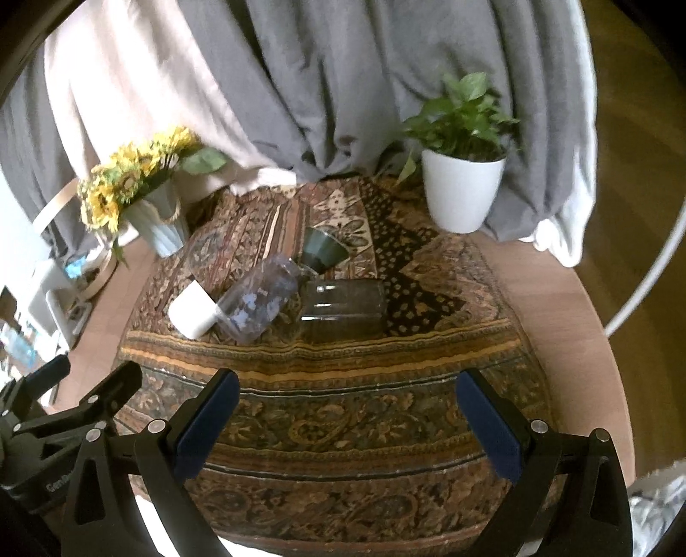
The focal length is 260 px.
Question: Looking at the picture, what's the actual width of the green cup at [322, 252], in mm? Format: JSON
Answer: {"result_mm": 64}

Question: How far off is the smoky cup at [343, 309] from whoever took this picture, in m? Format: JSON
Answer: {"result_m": 0.301}

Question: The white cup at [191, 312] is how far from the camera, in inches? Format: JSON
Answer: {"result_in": 12.4}

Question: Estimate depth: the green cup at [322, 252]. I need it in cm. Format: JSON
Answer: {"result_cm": 37.3}

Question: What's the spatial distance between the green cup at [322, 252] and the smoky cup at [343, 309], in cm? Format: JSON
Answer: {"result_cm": 11.0}

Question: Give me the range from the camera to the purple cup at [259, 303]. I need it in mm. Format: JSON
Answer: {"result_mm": 314}

